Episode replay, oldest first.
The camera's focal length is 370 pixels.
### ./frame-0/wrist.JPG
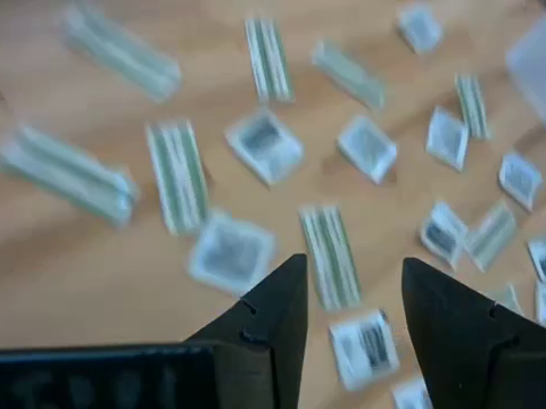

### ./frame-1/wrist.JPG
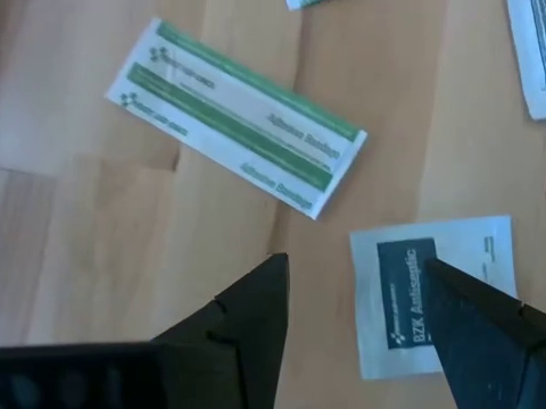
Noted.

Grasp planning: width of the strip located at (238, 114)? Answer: roughly 1.4 inches
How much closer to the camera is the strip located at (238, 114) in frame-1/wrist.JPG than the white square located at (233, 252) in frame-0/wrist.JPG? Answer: 5.4 inches
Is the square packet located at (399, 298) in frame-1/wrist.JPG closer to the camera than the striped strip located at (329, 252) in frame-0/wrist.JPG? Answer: yes
